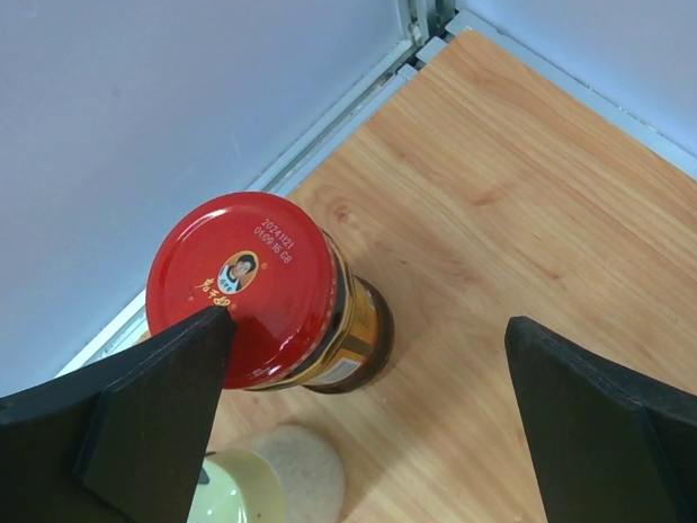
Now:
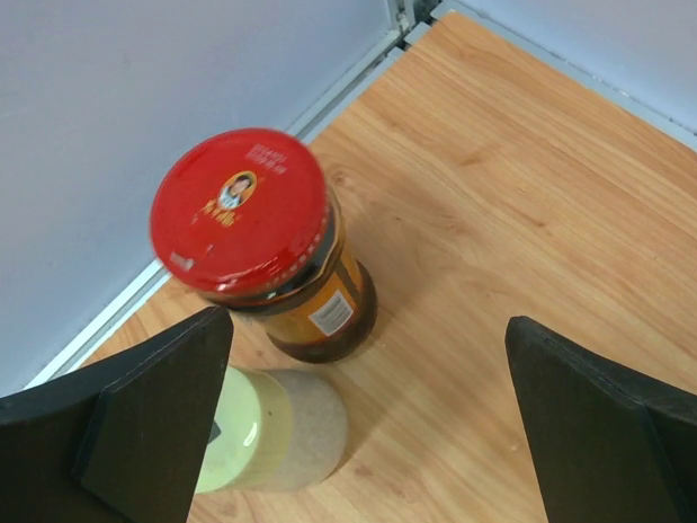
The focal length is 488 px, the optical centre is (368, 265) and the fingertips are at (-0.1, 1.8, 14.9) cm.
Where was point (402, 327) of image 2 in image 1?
[404, 380]
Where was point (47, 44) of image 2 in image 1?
[24, 84]
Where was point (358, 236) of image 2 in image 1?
[359, 275]
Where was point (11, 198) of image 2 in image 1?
out of view
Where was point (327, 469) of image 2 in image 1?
out of view
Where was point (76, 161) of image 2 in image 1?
[60, 197]
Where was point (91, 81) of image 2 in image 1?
[74, 118]
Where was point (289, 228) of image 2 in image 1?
[290, 322]
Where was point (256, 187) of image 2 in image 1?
[258, 273]
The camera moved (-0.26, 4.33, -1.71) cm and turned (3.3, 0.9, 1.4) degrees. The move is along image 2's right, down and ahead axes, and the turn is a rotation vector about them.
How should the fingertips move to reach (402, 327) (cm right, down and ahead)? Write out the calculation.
Match in image 1: (404, 380)
Lens distortion: small
Without the rotation = (404, 380) rotated by (-3.3, -0.9, -1.4) degrees = (400, 409)
Shift in y = 409 - 327 = 82 px
Pixels from centre = 409 - 265 = 144 px
Depth = (focal length × move down - pixels from centre × move ahead) / shift = (488 × 4.33 - 144 × (-1.71)) / 82 = (2113.04 - (-246.24)) / 82 = 2359.28 / 82 = 28.8 cm
Right of the camera = (x - centre x) × depth / focal length = (402 - 368) × 28.8 / 488 = 2.0 cm
Down from the camera = (y - centre y) × depth / focal length = (327 - 265) × 28.8 / 488 = 3.7 cm
Offset = (right, down, depth) - fingertips = (2.0, 3.7, 28.8) - (-0.1, 1.8, 14.9) = (2.1, 1.9, 13.9) cm
Is that point where the fingertips would close? no
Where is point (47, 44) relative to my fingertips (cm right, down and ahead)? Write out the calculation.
Match in image 1: (24, 84)
Lens distortion: small
Without the rotation = (24, 84) rotated by (-3.3, -0.9, -1.4) degrees = (15, 122)
Shift in y = 122 - 44 = 78 px
Pixels from centre = 122 - 265 = -143 px
Depth = (focal length × move down - pixels from centre × move ahead) / shift = (488 × 4.33 - (-143) × (-1.71)) / 78 = (2113.04 - 244.53) / 78 = 1868.51 / 78 = 24.0 cm
Right of the camera ≈ -16.0 cm
Down from the camera ≈ -11.0 cm
Offset = (right, down, depth) - fingertips = (-16.0, -11.0, 24.0) - (-0.1, 1.8, 14.9) = (-15.9, -12.8, 9.1) cm
Is that point where the fingertips would close? no
